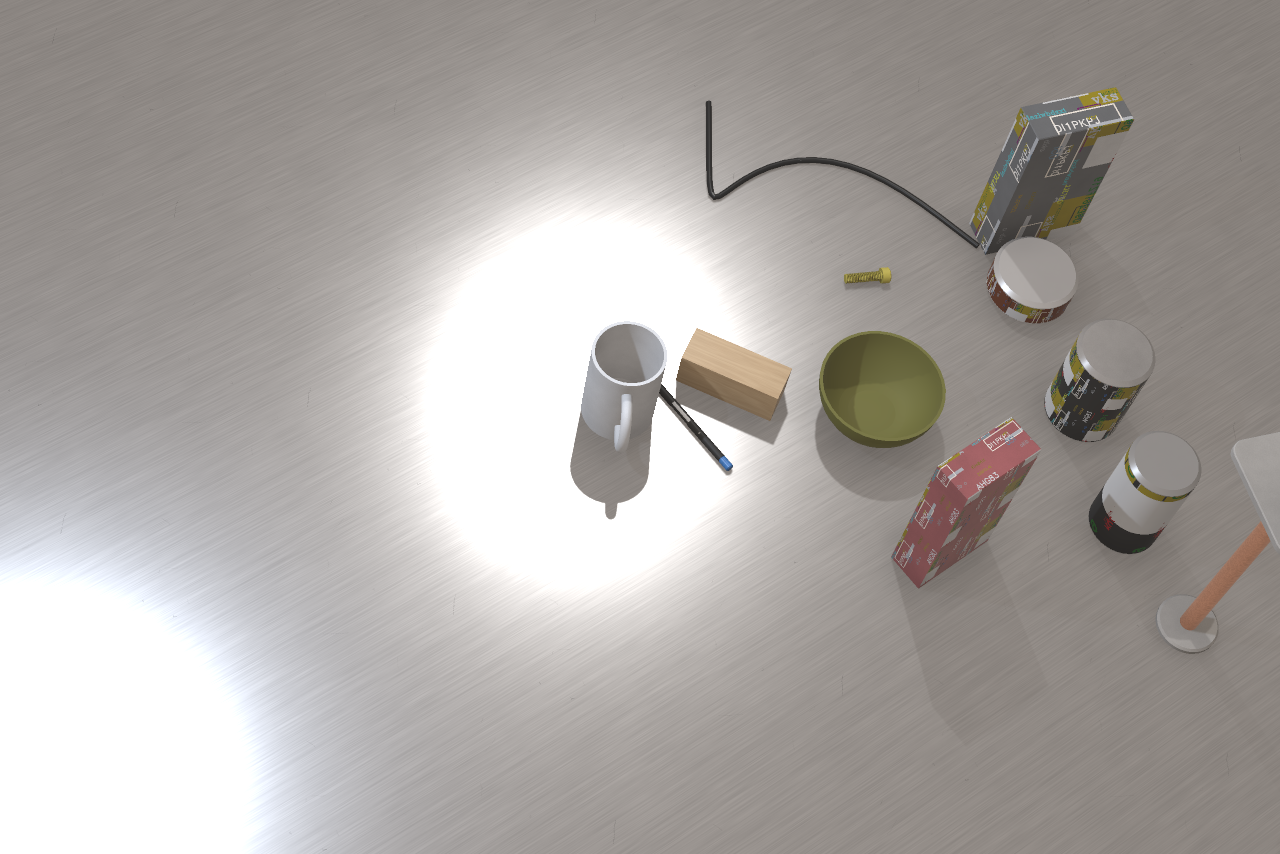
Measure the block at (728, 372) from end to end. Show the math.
True span ≈ 9.8 cm
Edges: (684, 353), (781, 395)
Span in the image = √((781 − 684)² + (395 − 353)²) = 106 px
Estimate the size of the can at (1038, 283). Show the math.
True span ≈ 8.3 cm
Edges: (994, 261), (1071, 299)
Span in the image = √((1071 − 994)² + (299 − 261)²) = 86 px
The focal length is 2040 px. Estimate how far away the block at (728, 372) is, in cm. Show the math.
Depth = focal length × true span / span in the image = 2040 × 9.8 / 106 = 188.6 cm
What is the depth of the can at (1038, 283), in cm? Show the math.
Depth = focal length × true span / span in the image = 2040 × 8.3 / 86 = 196.9 cm
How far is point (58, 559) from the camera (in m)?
1.751
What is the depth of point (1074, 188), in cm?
197.8
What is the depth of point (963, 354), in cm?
197.2
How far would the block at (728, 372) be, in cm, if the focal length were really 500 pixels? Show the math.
Depth = focal length × true span / span in the image = 500 × 9.8 / 106 = 46.2 cm
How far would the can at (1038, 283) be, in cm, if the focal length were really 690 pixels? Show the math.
Depth = focal length × true span / span in the image = 690 × 8.3 / 86 = 66.6 cm
